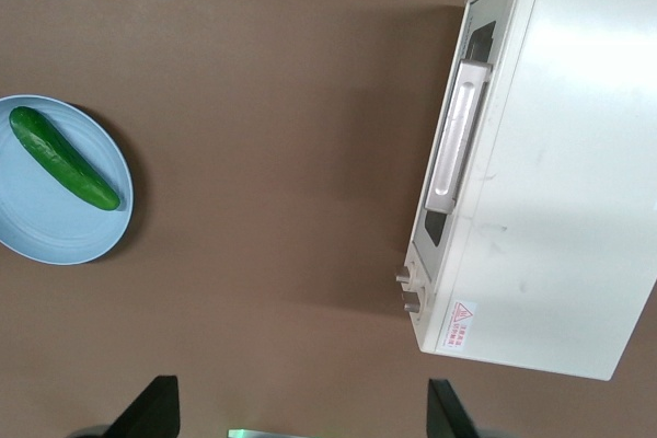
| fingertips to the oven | 303 millimetres |
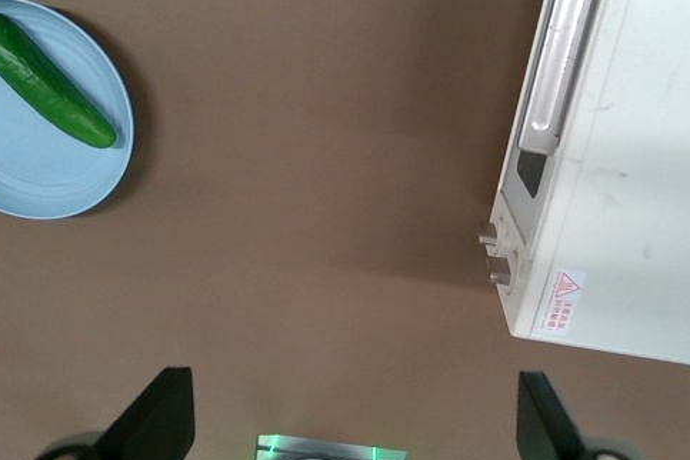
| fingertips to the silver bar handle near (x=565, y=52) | 275 millimetres |
